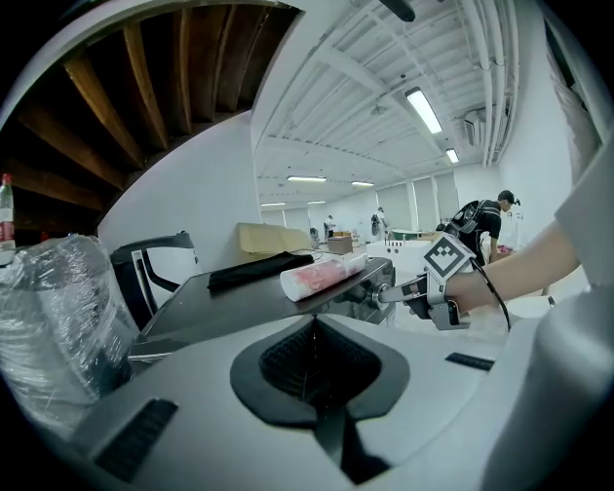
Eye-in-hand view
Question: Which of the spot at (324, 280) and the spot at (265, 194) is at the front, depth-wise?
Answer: The spot at (324, 280)

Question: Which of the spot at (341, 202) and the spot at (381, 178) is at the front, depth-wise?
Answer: The spot at (381, 178)

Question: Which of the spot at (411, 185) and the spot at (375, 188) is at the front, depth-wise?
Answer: The spot at (411, 185)

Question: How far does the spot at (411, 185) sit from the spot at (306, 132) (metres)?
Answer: 4.63 m

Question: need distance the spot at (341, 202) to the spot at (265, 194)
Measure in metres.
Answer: 2.95 m

